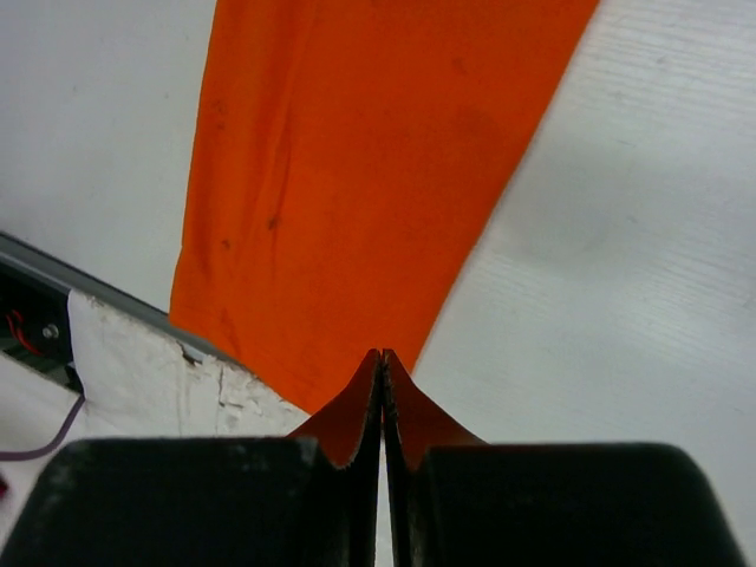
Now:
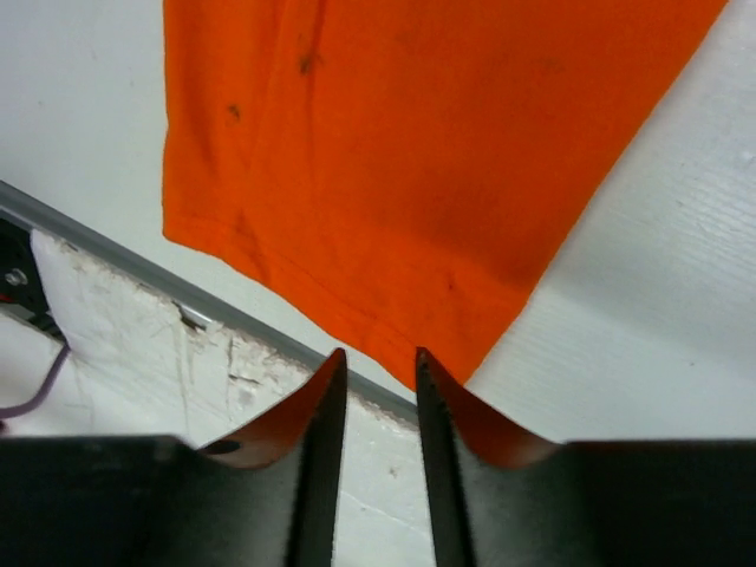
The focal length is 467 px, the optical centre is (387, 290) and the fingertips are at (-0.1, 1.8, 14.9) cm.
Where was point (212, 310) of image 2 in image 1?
[206, 348]
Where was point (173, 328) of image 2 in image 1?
[175, 364]
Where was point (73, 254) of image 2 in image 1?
[100, 308]
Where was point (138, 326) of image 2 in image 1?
[147, 365]
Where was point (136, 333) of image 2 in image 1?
[144, 372]
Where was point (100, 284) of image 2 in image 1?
[120, 331]
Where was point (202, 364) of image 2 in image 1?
[197, 394]
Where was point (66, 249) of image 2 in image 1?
[95, 305]
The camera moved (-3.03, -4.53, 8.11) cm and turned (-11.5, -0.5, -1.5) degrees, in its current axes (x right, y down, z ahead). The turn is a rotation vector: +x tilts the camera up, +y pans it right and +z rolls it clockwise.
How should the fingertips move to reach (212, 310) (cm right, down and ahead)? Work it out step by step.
Same point in image 1: (206, 348)
Lens distortion: small
Corrected for the turn = (206, 348) rotated by (11.5, 0.5, 1.5) degrees = (211, 249)
Shift in y = 249 − 310 = -61 px
Pixels from centre = 249 − 290 = -41 px
Depth = (focal length × move down − pixels from centre × move ahead) ÷ shift = (467 × (-4.53) − (-41) × 8.11) ÷ (-61) = (-2115.51 − (-332.51)) ÷ (-61) = -1783 ÷ (-61) = 29.2 cm
Right of the camera = (x − centre x) × depth ÷ focal length = (212 − 387) × 29.2 ÷ 467 = -10.9 cm
Down from the camera = (y − centre y) × depth ÷ focal length = (310 − 290) × 29.2 ÷ 467 = 1.3 cm
From the fingertips = (right, down, depth) − fingertips = (-10.9, 1.3, 29.2) − (-0.1, 1.8, 14.9) = (-10.8, -0.5, 14.3) cm
If I closed now, would that point be between the fingertips? no
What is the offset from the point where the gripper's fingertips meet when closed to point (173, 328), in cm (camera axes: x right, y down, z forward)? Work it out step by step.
Same point in image 1: (175, 364)
Lens distortion: small
Corrected for the turn = (175, 364) rotated by (11.5, 0.5, 1.5) degrees = (181, 264)
Shift in y = 264 − 328 = -64 px
Pixels from centre = 264 − 290 = -26 px
Depth = (focal length × move down − pixels from centre × move ahead) ÷ shift = (467 × (-4.53) − (-26) × 8.11) ÷ (-64) = (-2115.51 − (-210.86)) ÷ (-64) = -1904.65 ÷ (-64) = 29.8 cm
Right of the camera = (x − centre x) × depth ÷ focal length = (173 − 387) × 29.8 ÷ 467 = -13.7 cm
Down from the camera = (y − centre y) × depth ÷ focal length = (328 − 290) × 29.8 ÷ 467 = 2.4 cm
From the fingertips = (right, down, depth) − fingertips = (-13.7, 2.4, 29.8) − (-0.1, 1.8, 14.9) = (-13.6, 0.6, 14.9) cm
If I closed now, would that point be between the fingertips? no
